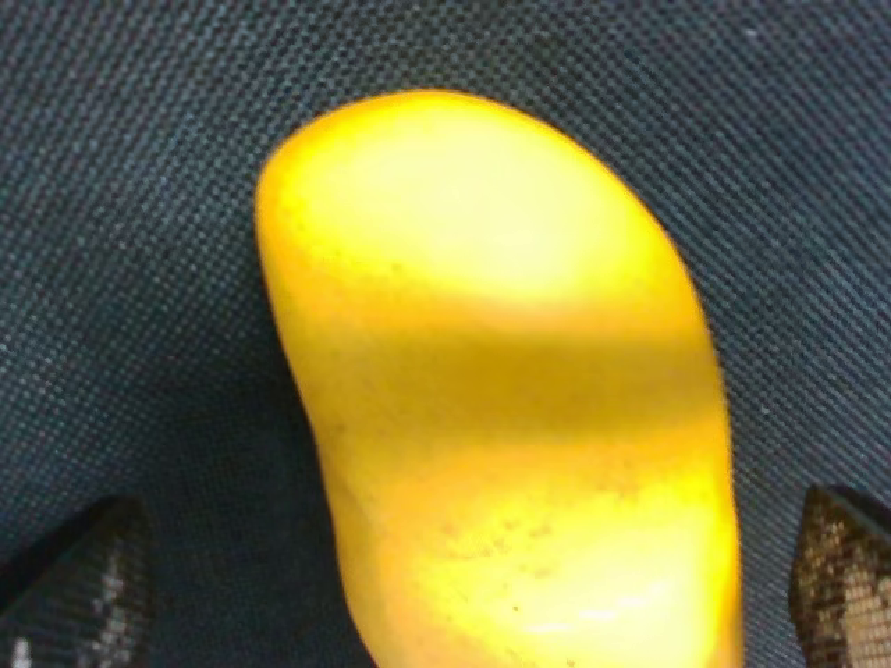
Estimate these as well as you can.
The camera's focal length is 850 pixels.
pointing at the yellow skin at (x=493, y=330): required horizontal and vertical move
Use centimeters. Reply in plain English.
Move 0.3 centimetres to the right and 3.6 centimetres up.
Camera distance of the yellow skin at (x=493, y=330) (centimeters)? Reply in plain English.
About 9.9 centimetres.
